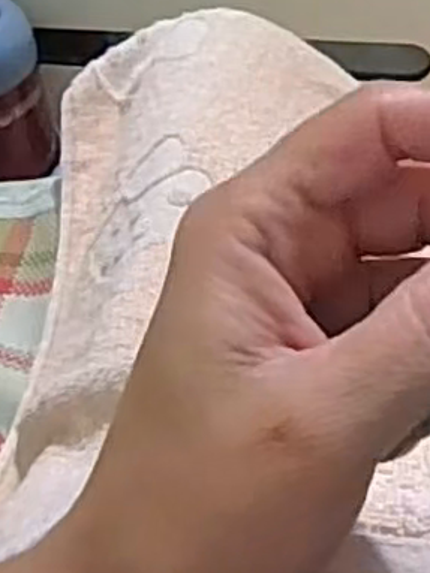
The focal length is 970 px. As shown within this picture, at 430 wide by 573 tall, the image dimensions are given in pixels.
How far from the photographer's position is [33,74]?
1056 millimetres

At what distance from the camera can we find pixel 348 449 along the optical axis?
174 millimetres

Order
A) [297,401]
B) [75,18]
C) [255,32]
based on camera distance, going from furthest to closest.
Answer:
[75,18] → [255,32] → [297,401]

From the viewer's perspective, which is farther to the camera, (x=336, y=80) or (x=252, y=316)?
(x=336, y=80)

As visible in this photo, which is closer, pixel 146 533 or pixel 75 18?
pixel 146 533

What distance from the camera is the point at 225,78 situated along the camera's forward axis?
621 millimetres

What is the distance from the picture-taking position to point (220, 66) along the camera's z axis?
62.5cm

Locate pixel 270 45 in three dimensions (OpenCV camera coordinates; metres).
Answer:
(0.037, -0.160, 0.635)

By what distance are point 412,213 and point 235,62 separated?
44.0 cm

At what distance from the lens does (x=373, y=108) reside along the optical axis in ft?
0.615

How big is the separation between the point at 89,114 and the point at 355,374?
20.24 inches

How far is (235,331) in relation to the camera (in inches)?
7.38

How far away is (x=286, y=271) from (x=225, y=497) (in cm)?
4.5

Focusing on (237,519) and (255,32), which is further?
(255,32)

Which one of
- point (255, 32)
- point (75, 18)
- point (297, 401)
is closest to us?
point (297, 401)

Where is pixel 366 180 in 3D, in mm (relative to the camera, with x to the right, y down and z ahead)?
(30, -21, 192)

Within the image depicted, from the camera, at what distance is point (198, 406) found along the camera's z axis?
0.605ft

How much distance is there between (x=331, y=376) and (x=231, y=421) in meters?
0.020

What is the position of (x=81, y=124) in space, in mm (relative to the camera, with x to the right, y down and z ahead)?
(-90, -110, 657)

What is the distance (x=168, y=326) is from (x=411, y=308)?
49mm

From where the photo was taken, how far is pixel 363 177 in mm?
191

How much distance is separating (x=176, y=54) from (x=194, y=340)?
19.02 inches

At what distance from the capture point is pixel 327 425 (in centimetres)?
17.3
